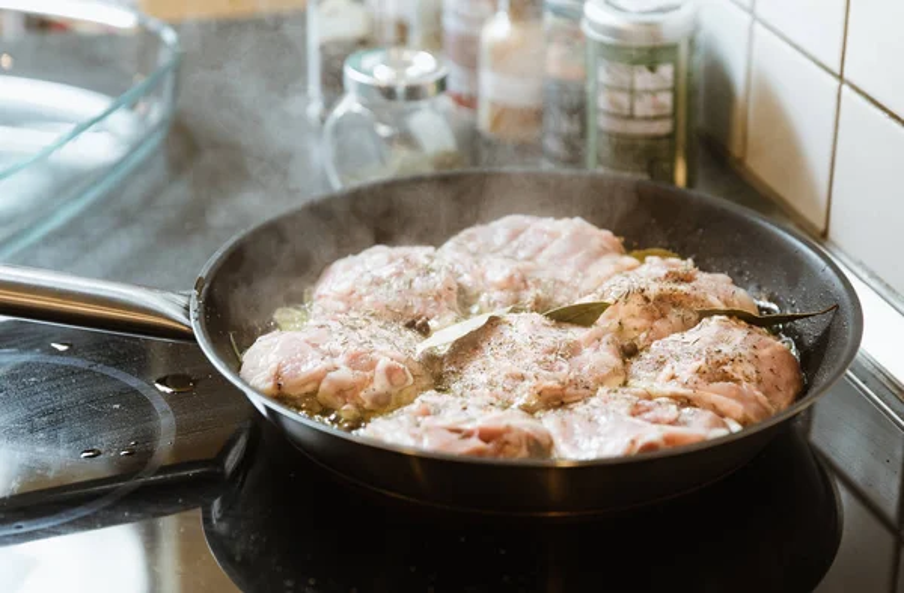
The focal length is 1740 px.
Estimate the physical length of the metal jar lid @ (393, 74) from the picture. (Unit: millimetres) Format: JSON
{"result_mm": 56}
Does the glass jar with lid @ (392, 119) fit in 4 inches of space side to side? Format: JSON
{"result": true}
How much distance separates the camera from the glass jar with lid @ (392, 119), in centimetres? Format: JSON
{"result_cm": 97.7}
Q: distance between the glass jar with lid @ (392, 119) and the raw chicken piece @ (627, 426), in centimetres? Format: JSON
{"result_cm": 35.4}
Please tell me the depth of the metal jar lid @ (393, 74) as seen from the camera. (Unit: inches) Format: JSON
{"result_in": 36.4}
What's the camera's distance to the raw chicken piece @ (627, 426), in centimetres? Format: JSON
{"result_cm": 67.3}
